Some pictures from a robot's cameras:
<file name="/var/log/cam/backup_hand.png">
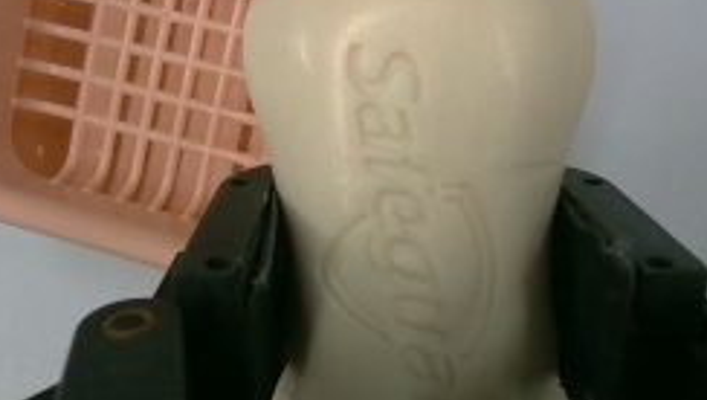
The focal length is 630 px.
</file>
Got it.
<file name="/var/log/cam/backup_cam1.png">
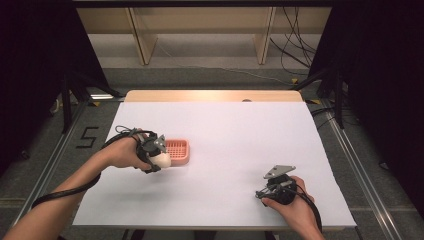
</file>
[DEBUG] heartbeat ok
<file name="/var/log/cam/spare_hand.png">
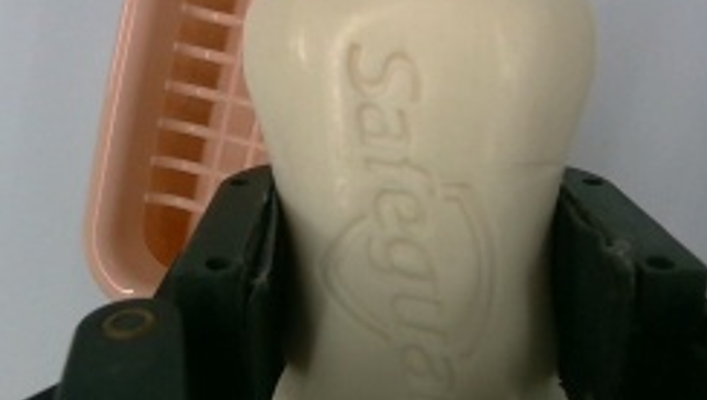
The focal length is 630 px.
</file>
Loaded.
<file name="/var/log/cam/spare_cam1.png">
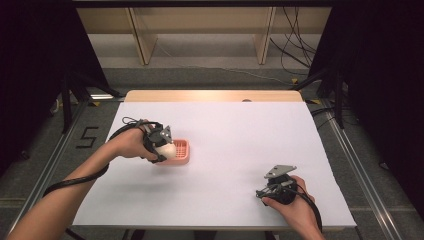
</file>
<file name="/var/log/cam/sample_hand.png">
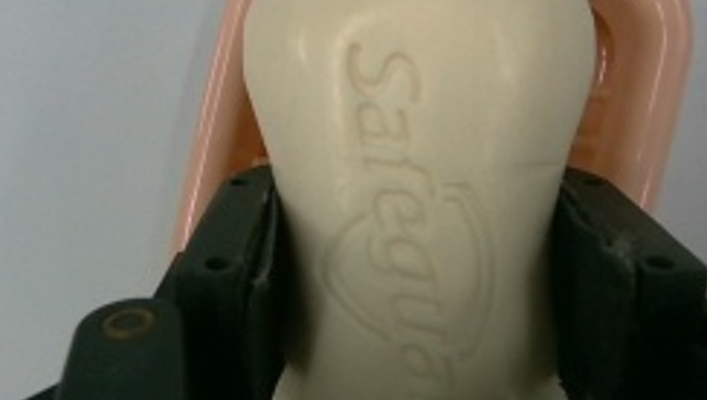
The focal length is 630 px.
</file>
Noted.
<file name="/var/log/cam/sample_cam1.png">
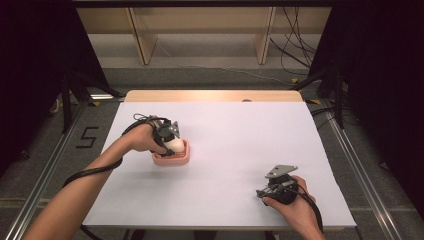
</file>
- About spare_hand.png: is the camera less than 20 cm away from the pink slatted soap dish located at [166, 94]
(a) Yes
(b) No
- a
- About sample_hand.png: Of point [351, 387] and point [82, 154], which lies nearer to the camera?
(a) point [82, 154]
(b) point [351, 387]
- b
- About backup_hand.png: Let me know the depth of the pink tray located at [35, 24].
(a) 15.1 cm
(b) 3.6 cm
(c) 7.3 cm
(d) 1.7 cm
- a
